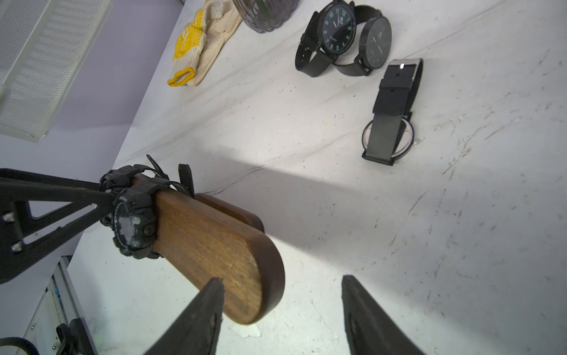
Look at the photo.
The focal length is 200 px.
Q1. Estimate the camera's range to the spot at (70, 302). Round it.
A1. 16 inches

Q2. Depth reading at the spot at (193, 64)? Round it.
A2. 14 inches

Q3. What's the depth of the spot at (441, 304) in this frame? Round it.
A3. 5 inches

